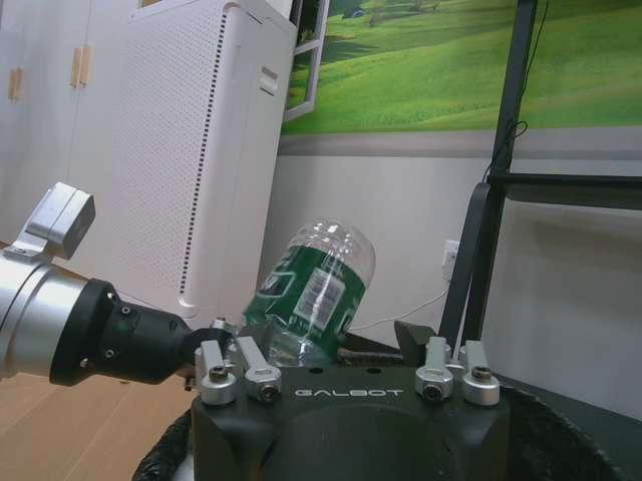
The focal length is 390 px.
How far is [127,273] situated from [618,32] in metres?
1.549

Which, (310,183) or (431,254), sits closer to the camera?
(431,254)

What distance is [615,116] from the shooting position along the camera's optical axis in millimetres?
987

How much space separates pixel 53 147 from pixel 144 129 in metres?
0.832

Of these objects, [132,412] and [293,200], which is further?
[293,200]

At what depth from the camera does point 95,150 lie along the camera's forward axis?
1.560m

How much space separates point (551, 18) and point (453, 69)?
277 mm

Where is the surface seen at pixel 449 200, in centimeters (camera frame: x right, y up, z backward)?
(41.8, 13.5, -122.3)

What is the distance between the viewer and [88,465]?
599 millimetres

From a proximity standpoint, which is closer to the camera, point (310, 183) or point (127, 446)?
point (127, 446)

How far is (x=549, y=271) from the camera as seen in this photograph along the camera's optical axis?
1054 mm

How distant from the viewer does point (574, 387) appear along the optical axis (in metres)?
1.003

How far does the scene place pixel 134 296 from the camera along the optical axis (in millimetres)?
1230

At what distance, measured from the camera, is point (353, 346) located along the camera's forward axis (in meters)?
1.390

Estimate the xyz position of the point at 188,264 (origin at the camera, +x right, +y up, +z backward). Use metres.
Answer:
(-0.363, -0.057, -1.116)

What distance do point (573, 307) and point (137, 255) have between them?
1267 mm

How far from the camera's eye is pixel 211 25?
3.650ft
